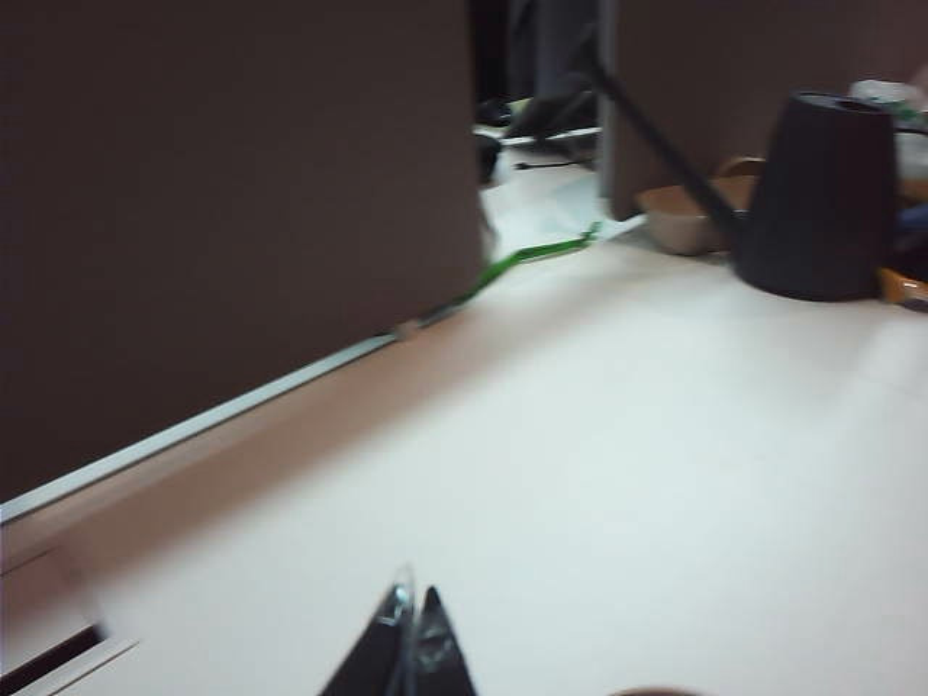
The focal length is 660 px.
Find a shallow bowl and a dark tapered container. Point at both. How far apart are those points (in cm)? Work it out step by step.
Shallow bowl: at (690, 216), depth ≈ 70.4 cm
Dark tapered container: at (830, 196), depth ≈ 58.9 cm
Difference in the image plane ≈ 8.6 cm
Depth difference = 70.4 − 58.9 = 11.5 cm
Straight-line distance = √(difference in the image plane² + depth difference²) = √(8.6² + 11.5²) = 14.4 cm
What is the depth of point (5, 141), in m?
0.339
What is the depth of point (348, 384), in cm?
54.7
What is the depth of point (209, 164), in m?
0.417
